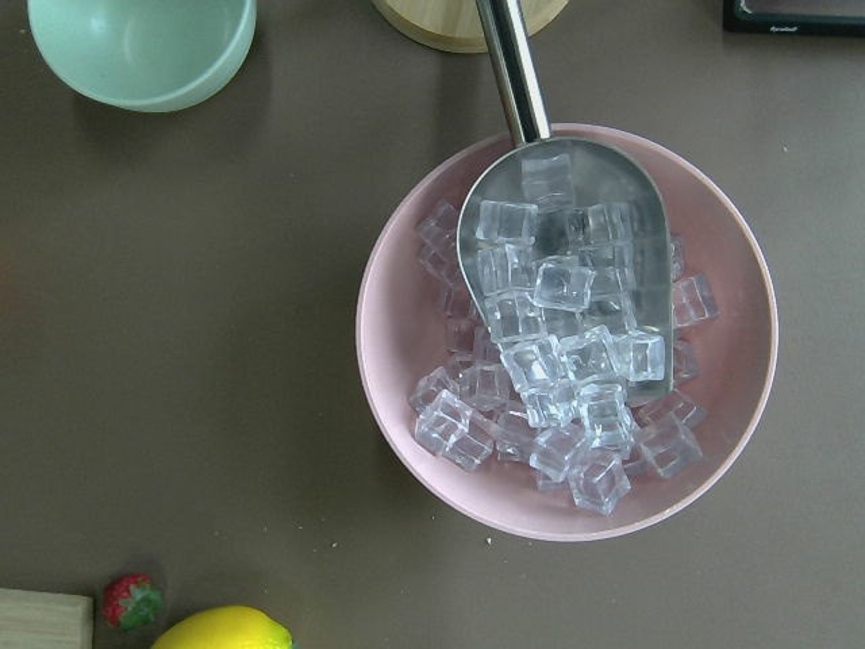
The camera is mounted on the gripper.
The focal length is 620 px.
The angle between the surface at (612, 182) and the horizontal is 52°.
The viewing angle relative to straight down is 4°.
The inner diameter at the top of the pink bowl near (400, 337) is 7.5 inches.
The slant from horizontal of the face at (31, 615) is 7°.
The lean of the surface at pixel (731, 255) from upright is 12°.
